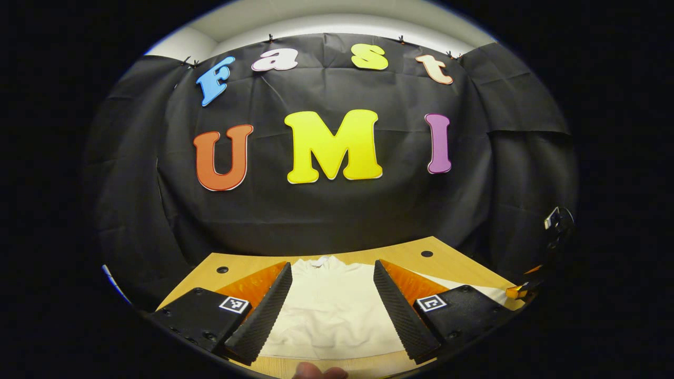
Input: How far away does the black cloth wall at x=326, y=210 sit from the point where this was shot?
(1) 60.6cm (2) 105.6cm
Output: (1)
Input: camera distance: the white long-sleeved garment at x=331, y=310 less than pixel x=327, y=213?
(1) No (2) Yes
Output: (2)
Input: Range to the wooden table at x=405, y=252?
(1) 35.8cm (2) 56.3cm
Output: (2)
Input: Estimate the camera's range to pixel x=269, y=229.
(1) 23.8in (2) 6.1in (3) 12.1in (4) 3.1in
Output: (1)
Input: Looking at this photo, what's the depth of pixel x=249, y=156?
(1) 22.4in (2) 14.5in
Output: (1)
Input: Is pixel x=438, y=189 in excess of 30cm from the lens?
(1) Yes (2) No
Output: (1)
